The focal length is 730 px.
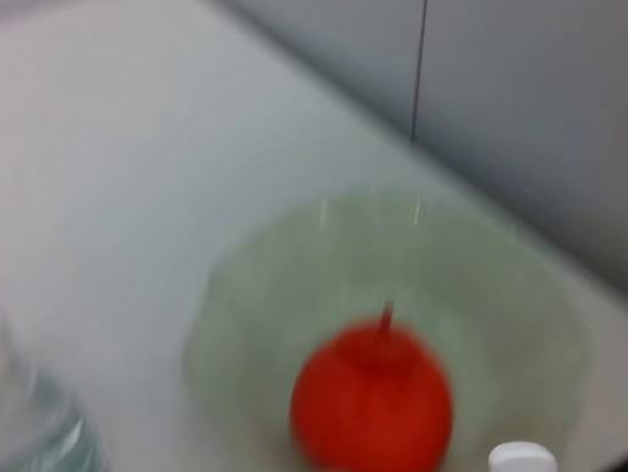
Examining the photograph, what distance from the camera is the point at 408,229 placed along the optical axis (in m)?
0.529

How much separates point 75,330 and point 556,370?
1.029 ft

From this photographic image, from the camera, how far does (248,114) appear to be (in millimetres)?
709

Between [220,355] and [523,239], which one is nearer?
[220,355]

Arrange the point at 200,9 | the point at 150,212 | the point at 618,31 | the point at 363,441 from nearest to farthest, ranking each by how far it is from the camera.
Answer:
the point at 363,441 → the point at 618,31 → the point at 150,212 → the point at 200,9

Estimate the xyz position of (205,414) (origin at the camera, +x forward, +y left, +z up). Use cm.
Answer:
(43.1, 6.4, -10.5)

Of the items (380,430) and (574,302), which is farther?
(574,302)

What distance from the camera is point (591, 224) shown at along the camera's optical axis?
499mm

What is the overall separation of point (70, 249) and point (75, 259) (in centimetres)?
1.3

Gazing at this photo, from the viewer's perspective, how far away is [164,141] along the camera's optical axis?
2.221 ft

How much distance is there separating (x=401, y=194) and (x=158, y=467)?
0.282 metres

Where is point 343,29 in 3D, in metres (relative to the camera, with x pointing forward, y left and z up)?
(0.619, -0.025, 0.174)

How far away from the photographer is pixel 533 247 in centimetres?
53.9

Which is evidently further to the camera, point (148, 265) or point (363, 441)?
point (148, 265)

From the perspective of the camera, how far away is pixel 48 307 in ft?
1.703

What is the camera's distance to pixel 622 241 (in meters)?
0.483

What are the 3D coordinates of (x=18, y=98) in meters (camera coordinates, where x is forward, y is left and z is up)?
(0.737, 0.290, 0.136)

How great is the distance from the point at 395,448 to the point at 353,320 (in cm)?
12.3

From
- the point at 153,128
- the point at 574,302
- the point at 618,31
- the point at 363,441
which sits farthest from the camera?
the point at 153,128

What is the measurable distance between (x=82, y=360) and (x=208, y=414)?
10.8 cm

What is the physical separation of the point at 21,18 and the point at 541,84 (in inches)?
22.08

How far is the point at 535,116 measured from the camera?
496 mm

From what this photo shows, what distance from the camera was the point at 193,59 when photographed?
795mm
